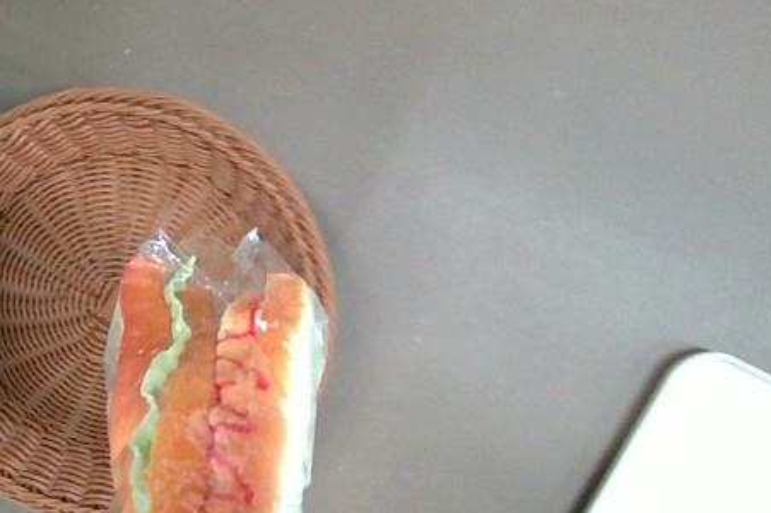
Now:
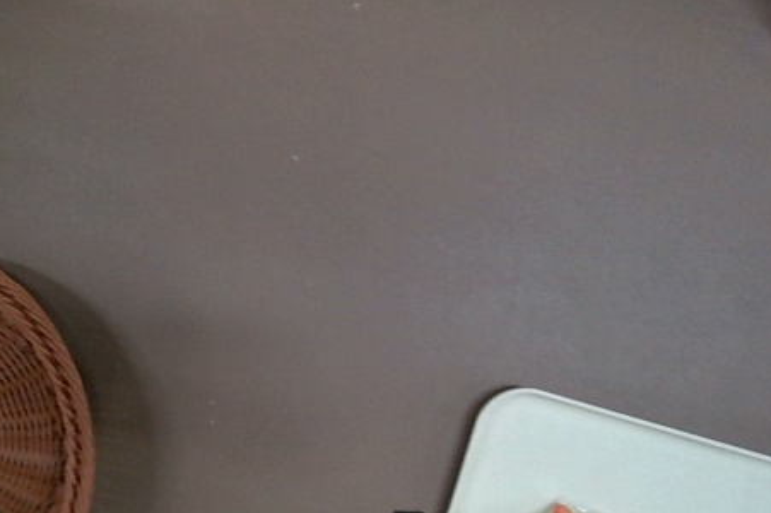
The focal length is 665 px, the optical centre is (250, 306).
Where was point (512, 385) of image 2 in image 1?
[705, 349]
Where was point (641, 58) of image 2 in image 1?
out of view
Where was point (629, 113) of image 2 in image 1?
out of view
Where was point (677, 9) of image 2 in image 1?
out of view
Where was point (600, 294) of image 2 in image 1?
out of view
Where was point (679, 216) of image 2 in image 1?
out of view
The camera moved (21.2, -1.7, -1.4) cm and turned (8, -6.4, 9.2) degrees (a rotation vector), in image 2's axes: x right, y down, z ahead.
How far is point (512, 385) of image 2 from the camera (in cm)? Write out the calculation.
In image 1: (705, 349)
Lens distortion: small
With the camera's turn undone = (705, 349) rotated by (-8, 6.4, -9.2) degrees = (839, 364)
Parallax in x = 839 - 512 = 327 px
Pixels from centre = 839 - 250 = 589 px
Depth = (focal length * move right - pixels from centre * move ahead) / parallax = (665 * 21.2 - 589 * (-1.4)) / 327 = (14098 - (-824.6)) / 327 = 14922.6 / 327 = 45.6 cm
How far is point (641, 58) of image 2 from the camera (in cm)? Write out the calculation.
In image 1: out of view, so can't triangulate
Depth by eye ~ 43.7 cm
